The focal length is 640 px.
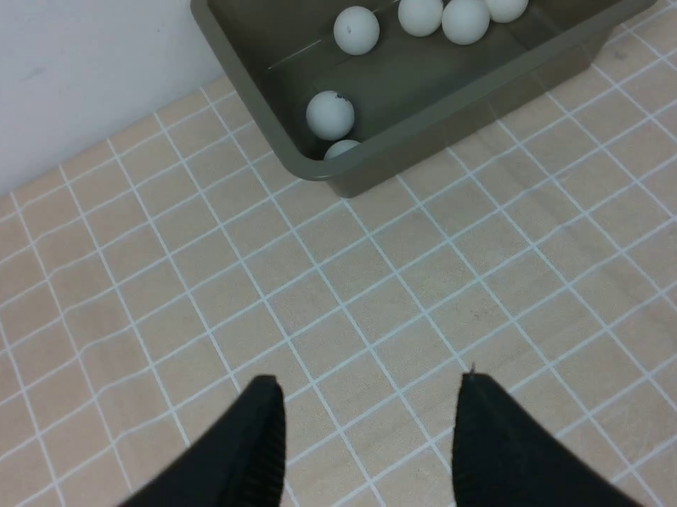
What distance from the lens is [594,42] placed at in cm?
47.9

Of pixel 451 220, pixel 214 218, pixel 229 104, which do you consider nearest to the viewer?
pixel 451 220

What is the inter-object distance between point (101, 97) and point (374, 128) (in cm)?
23.9

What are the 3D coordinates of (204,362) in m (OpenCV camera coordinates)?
(-0.099, 0.081, 0.474)

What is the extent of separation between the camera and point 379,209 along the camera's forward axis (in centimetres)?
50.8

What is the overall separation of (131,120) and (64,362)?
0.232 m

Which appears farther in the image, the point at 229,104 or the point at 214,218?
the point at 229,104

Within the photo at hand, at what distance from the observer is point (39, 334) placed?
0.508m

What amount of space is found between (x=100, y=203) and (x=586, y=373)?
1.355 ft

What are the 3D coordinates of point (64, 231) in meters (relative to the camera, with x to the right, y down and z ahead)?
(-0.232, -0.019, 0.548)

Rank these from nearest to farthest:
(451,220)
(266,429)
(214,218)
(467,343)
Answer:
(266,429)
(467,343)
(451,220)
(214,218)

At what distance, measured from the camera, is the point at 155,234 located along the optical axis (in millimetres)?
532

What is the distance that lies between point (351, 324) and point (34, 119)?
0.321m

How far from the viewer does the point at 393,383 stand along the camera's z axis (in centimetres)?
44.4

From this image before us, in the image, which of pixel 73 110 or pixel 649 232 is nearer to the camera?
pixel 649 232

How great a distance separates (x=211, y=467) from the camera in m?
0.084

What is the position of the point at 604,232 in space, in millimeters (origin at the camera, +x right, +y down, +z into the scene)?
(197, -15, 467)

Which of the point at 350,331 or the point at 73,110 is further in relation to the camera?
the point at 73,110

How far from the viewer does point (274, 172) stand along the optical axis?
1.773 ft

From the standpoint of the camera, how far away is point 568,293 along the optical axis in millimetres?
451

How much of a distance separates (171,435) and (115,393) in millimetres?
57

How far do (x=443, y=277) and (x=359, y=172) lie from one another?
0.331 feet

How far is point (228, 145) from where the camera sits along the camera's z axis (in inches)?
22.11
